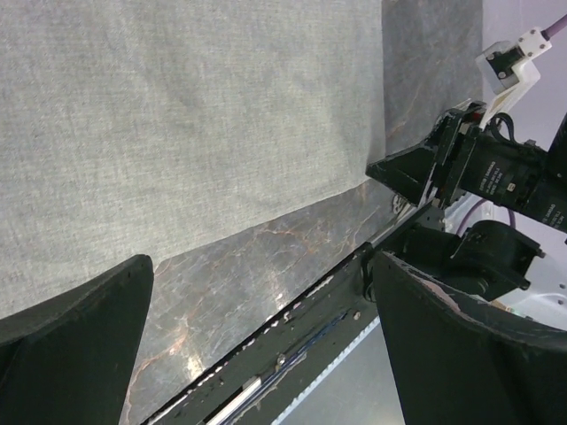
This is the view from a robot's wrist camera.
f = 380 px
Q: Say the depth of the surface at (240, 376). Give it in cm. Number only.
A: 38.3
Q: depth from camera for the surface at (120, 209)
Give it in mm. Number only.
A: 269
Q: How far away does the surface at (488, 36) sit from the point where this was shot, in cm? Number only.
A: 61.9
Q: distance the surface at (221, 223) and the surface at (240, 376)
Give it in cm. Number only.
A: 16.5
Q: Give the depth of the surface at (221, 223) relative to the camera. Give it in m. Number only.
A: 0.332
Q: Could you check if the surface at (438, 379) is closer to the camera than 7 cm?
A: no
